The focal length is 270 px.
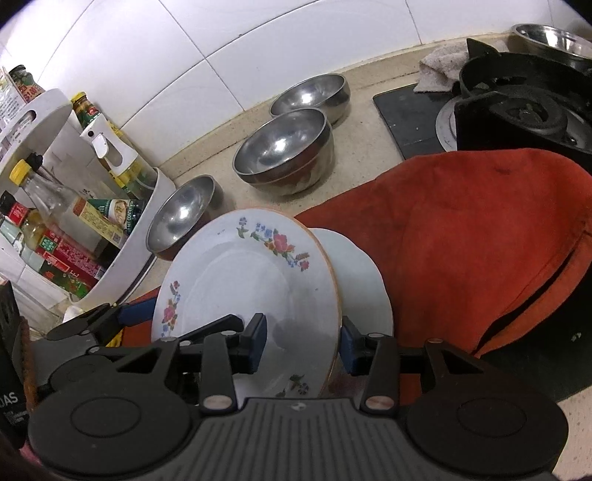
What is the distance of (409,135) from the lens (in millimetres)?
262

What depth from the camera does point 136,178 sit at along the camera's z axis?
39.5 cm

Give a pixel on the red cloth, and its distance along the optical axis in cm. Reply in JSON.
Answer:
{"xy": [462, 241], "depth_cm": 15.1}

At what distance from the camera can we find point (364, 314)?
0.163 meters

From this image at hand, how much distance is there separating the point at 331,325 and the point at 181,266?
132 millimetres

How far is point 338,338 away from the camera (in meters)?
0.122

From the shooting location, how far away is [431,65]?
270mm

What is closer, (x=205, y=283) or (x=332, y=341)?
(x=332, y=341)

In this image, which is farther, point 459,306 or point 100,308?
point 100,308

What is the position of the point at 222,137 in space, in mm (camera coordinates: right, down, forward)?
(-138, -215, 461)

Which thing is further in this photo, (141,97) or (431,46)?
(141,97)

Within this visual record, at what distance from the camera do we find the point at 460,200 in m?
0.163

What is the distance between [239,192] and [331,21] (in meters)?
0.302

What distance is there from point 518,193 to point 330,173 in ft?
0.657

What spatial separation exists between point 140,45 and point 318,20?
0.963ft

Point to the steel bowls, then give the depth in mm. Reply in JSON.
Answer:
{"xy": [285, 148], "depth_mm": 305}

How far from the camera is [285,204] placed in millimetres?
301

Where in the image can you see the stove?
[525,107]

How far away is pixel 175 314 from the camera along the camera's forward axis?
19.6 cm

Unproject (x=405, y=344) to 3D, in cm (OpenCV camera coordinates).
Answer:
(6.3, 5.2, 14.7)
